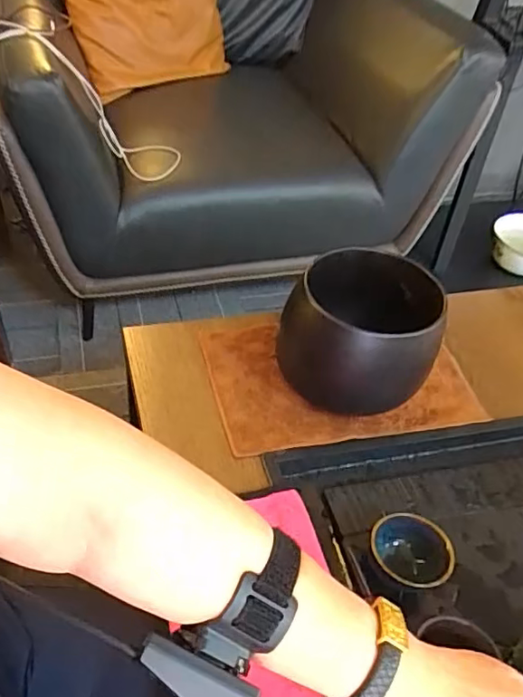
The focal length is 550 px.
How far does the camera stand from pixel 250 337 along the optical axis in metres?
0.64

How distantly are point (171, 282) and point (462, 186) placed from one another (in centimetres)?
74.2

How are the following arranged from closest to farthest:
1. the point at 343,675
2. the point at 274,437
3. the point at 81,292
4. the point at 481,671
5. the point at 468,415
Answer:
the point at 343,675
the point at 481,671
the point at 274,437
the point at 468,415
the point at 81,292

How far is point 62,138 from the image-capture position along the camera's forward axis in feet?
3.31

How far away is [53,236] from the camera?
1102 mm

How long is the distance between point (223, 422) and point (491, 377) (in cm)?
31.7

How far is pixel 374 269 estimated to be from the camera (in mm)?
567

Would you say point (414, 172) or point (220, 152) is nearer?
point (414, 172)

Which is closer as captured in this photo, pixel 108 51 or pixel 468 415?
pixel 468 415

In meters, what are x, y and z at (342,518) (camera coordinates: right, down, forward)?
(0.070, 0.159, 0.502)

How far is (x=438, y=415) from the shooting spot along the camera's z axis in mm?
595

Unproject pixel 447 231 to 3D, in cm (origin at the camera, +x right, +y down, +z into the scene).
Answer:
(47.0, -28.5, 162.1)

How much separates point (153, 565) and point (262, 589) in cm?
6.2

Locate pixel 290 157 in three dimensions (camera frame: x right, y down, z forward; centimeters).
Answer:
(5.5, -48.4, 158.6)

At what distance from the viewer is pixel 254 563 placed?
282 mm

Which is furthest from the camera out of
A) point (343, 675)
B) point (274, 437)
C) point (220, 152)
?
point (220, 152)

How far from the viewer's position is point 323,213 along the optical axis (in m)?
1.28

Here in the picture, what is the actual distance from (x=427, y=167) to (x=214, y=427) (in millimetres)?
1067

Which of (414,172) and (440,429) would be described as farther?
(414,172)

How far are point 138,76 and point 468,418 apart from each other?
3.900 ft

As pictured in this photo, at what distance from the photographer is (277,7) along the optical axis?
167.2 centimetres

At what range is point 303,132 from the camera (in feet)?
5.12

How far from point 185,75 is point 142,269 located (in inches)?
21.50
